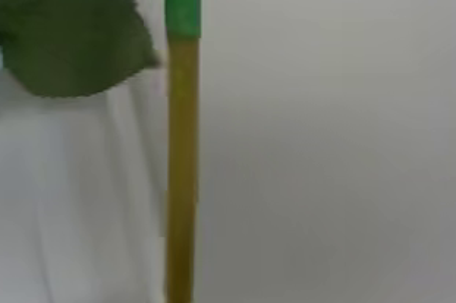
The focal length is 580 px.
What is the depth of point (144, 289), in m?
0.367
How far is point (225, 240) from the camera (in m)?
0.389
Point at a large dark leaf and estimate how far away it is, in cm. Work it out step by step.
Position in the image: (46, 43)
Opposite edges: (5, 59), (136, 7)
Size in the image = √((136 - 5)² + (59 - 7)²) = 141 px
Actual size ≈ 8.5 cm
Depth = focal length × actual size / size in the image = 580 × 8.5 / 141 = 35.0 cm
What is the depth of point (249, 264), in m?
0.391
